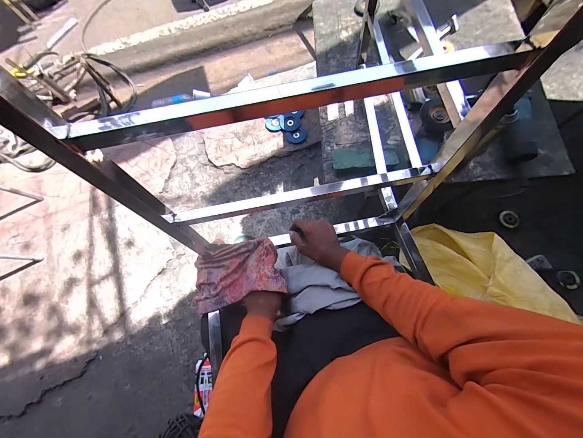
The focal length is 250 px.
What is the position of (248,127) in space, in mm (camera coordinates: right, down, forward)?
(-214, -451, 1235)

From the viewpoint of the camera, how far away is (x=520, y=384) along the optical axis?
209 mm

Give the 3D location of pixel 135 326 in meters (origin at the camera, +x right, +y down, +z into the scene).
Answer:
(-0.630, 0.434, 1.007)

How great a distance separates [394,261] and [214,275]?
399mm

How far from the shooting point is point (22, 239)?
1.132 metres

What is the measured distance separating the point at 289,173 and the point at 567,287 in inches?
45.28

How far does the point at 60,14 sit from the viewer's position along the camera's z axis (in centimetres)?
168.5

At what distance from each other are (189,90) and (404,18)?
47.90 inches

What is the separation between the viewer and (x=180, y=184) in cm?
119.1

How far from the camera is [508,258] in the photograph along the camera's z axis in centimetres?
61.6

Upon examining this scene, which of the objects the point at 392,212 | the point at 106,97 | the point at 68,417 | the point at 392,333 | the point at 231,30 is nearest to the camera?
the point at 392,333

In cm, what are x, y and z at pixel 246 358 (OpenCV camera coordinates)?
(-7.7, 23.6, 42.1)

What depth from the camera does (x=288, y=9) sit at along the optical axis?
1.535 m

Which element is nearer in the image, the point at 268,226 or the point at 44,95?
the point at 268,226

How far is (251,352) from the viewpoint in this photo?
0.431 m

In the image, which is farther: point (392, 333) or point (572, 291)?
point (572, 291)

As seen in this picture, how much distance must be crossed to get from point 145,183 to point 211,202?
329 mm

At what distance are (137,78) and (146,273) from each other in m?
1.273

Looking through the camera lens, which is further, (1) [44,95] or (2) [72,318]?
(1) [44,95]

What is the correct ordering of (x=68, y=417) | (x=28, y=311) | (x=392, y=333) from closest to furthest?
(x=392, y=333)
(x=68, y=417)
(x=28, y=311)

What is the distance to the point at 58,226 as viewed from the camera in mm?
1133

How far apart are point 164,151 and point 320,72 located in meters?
0.838

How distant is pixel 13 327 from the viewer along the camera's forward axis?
1.021 m
